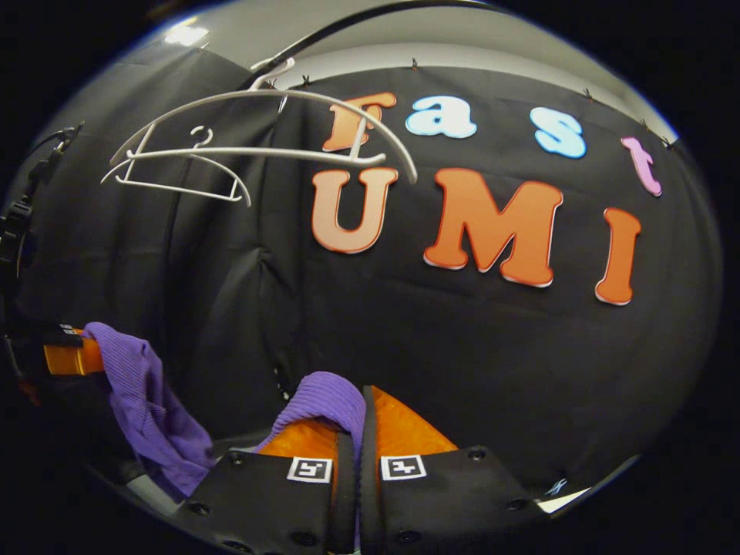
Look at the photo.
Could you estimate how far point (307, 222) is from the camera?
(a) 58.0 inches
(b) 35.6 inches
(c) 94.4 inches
b
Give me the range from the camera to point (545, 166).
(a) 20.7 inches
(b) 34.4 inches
a
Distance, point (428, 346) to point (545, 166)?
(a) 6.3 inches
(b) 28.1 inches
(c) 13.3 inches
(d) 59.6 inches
b
